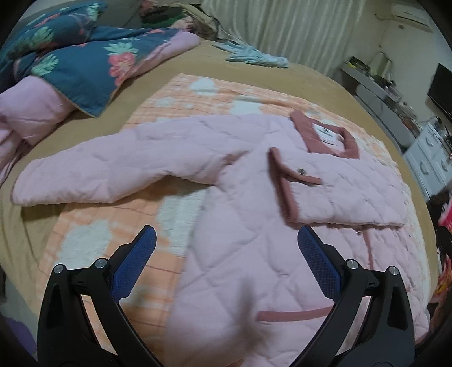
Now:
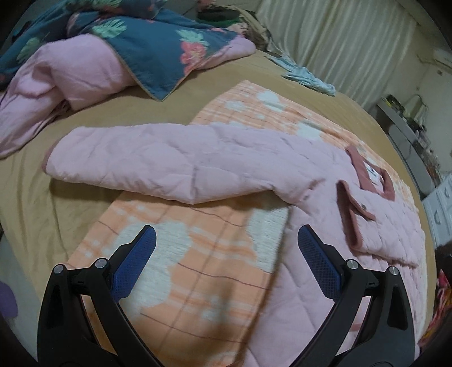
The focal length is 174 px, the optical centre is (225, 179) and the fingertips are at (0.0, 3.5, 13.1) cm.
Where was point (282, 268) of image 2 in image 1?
[188, 252]
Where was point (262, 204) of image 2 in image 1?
[176, 190]
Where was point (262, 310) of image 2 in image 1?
[176, 295]
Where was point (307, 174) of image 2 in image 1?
[221, 150]
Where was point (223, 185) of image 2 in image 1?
[127, 180]
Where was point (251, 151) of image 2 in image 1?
[160, 143]
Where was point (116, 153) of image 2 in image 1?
[55, 174]
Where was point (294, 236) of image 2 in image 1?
[202, 218]
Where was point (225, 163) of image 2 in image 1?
[131, 160]
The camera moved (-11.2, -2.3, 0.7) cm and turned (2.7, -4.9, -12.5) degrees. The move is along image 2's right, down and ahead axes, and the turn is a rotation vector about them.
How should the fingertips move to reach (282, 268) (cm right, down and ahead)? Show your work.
Same point in image 1: (188, 252)
Lens distortion: too large to triangulate
Estimated depth ≈ 17.8 cm
Right of the camera ≈ 6.6 cm
Down from the camera ≈ 10.4 cm
From the fingertips = (right, down, depth) − fingertips = (6.6, 10.4, 17.8) − (0.0, 3.5, 13.1) = (6.6, 6.9, 4.7) cm
Between the fingers? no
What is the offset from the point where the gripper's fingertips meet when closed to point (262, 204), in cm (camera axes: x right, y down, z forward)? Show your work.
Same point in image 1: (176, 190)
Lens distortion: small
Corrected for the turn = (176, 190) rotated by (-2.7, 4.9, 12.5) degrees = (189, 189)
Disparity in x = 189 − 262 = -73 px
Pixels from centre = 189 − 225 = -36 px
Depth = (focal length × move right − pixels from centre × move ahead) / disparity = (174 × (-11.2) − (-36) × 0.7) / (-73) = (-1948.8 − (-25.2)) / (-73) = -1923.6 / (-73) = 26.4 cm
Right of the camera = (x − centre x) × depth / focal length = (262 − 225) × 26.4 / 174 = 5.6 cm
Down from the camera = (y − centre y) × depth / focal length = (204 − 179) × 26.4 / 174 = 3.8 cm
From the fingertips = (right, down, depth) − fingertips = (5.6, 3.8, 26.4) − (0.0, 3.5, 13.1) = (5.6, 0.3, 13.3) cm
Between the fingers? no
